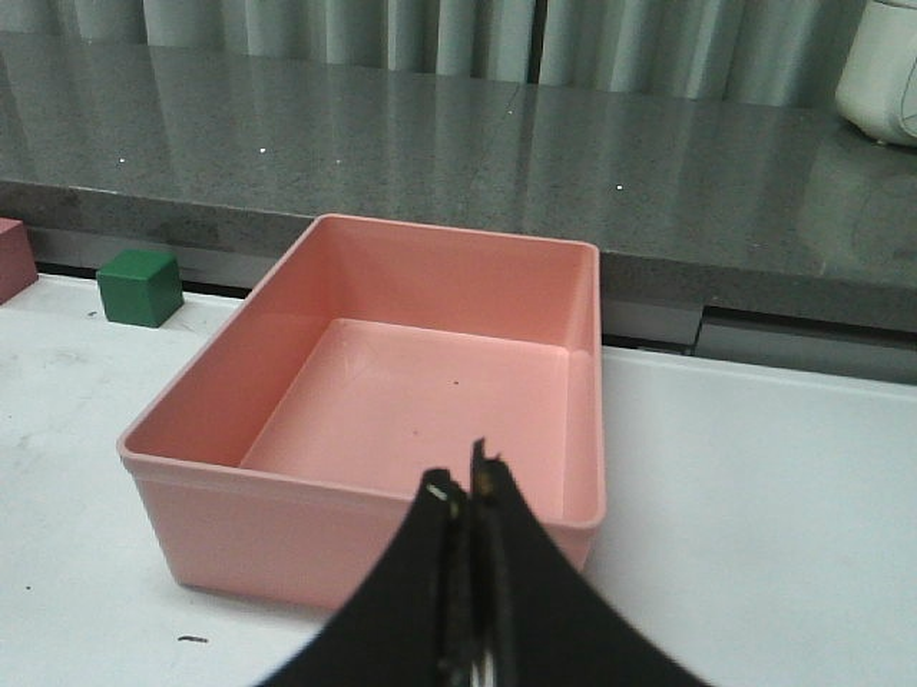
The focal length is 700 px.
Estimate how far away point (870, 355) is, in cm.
61.1
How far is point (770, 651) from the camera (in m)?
0.385
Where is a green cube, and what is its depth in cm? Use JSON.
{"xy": [141, 282], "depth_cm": 60.3}
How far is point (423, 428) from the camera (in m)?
0.520
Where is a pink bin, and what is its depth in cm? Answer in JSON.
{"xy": [396, 342], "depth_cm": 61.8}
